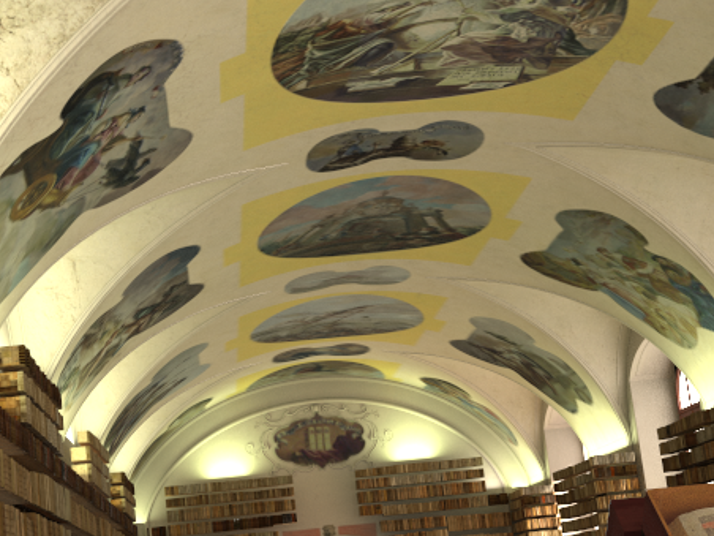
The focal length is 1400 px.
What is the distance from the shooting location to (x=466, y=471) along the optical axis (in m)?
37.3

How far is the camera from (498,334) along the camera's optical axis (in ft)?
98.7

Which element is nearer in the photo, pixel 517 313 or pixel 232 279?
pixel 232 279

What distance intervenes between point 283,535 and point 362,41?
78.4 ft

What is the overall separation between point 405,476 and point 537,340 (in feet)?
30.2

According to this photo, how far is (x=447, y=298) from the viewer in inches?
1116

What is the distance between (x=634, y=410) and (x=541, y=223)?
7568mm

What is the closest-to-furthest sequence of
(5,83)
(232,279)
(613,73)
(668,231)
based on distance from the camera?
(5,83), (613,73), (668,231), (232,279)

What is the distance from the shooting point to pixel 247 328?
2930 centimetres

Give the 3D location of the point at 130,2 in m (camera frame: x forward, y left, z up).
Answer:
(12.07, 1.96, 2.30)

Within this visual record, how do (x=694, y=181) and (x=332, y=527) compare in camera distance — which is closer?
(x=694, y=181)

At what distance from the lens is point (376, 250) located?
25.0 m

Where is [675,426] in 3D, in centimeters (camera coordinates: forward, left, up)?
(2331, -516, -258)

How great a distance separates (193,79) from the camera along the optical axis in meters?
14.6

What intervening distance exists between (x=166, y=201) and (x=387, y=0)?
5545 millimetres

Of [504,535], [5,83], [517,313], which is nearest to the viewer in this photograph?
[5,83]

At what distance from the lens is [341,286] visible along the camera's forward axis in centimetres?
2762

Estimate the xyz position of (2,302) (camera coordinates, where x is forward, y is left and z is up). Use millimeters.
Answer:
(15520, 3995, -390)

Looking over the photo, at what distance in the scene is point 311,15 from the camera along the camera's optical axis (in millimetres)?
14319

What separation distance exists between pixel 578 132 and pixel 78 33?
8.41 meters

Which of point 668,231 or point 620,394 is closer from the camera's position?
point 668,231

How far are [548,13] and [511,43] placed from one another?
2.85ft

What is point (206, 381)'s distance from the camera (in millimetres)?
34248
